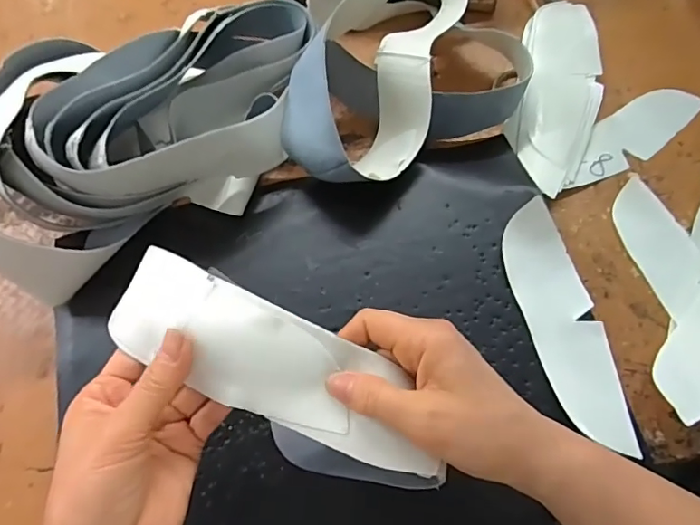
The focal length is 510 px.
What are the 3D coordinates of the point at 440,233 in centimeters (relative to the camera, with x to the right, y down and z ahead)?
(7.7, -2.4, 43.0)

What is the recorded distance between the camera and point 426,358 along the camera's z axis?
27.1cm

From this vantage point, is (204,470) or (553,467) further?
(204,470)

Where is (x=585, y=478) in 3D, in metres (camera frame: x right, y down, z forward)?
(0.123, 0.113, 0.260)

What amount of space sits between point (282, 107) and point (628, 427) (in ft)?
1.19

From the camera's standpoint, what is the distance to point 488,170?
454mm

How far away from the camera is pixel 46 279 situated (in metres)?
0.41

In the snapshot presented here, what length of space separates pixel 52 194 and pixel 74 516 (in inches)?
9.86

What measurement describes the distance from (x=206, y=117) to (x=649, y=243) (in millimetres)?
412

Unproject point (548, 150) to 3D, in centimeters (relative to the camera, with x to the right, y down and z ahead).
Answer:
(18.2, -10.3, 45.8)

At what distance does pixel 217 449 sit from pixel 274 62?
0.32 meters

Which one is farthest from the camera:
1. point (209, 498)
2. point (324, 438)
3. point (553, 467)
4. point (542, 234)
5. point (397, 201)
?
point (397, 201)

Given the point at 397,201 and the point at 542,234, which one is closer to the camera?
the point at 542,234

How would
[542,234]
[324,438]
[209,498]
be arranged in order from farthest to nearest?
1. [542,234]
2. [209,498]
3. [324,438]

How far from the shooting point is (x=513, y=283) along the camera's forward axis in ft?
1.33

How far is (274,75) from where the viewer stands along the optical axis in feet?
1.51

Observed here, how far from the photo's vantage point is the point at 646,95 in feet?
1.58

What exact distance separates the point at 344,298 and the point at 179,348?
162 millimetres

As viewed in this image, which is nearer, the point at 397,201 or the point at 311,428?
the point at 311,428

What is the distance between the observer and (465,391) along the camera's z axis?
0.26 metres

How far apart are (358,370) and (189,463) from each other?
0.11 meters

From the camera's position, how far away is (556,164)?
455 mm

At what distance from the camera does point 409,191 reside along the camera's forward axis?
1.478ft
